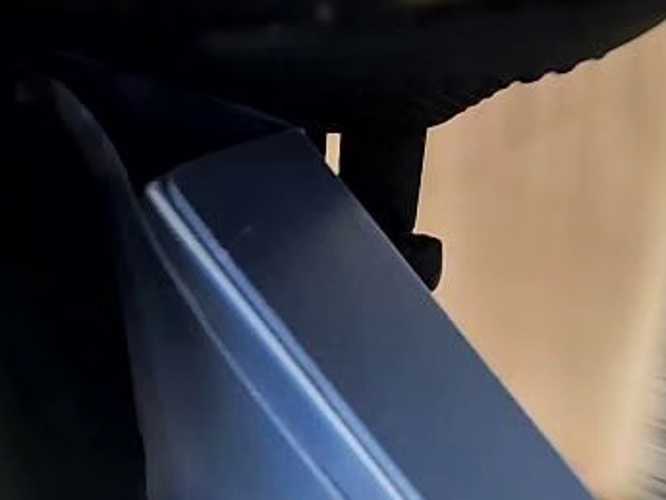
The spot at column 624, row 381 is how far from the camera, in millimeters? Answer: around 597 mm
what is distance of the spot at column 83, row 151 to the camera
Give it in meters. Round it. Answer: around 0.07 m
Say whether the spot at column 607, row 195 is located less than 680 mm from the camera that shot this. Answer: yes
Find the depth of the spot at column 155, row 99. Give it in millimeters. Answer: around 74 mm
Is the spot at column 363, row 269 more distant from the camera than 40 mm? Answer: yes
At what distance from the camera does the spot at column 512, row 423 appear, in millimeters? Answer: around 82 mm
